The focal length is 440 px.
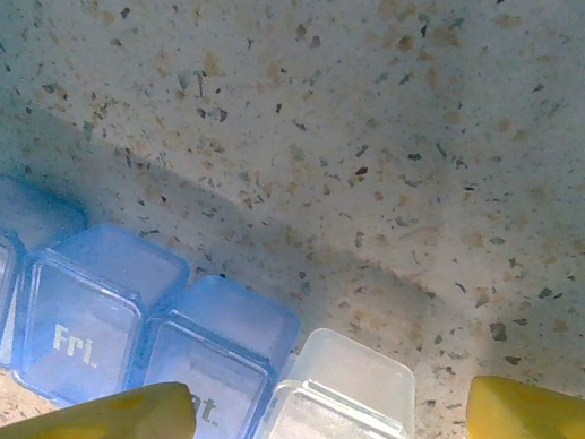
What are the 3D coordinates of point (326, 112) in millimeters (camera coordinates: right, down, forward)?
(7, -21, 86)

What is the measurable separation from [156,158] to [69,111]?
0.075 feet

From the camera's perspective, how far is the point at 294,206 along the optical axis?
94mm

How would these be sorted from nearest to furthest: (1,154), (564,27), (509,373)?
1. (564,27)
2. (509,373)
3. (1,154)

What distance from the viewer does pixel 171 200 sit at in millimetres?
103

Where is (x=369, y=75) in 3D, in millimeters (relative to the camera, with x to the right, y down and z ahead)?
(14, -26, 81)

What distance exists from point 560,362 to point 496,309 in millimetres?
18

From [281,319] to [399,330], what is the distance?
27 millimetres

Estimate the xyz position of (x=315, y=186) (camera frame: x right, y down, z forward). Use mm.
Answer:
(5, -7, 92)

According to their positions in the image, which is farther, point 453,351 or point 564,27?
point 453,351

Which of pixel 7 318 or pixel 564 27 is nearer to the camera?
pixel 564 27

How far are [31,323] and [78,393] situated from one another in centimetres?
1.9

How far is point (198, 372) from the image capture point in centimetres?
8.8

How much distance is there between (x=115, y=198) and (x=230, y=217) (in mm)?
29

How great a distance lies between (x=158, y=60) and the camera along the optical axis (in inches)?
3.64

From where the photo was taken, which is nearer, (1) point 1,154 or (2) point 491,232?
(2) point 491,232

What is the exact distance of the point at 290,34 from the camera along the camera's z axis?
8.3 centimetres

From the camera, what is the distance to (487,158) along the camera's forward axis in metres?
0.080

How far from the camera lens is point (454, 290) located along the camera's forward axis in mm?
90

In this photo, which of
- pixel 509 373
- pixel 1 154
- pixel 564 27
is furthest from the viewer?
pixel 1 154

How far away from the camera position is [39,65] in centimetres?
10.1

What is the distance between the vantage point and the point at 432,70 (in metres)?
0.078
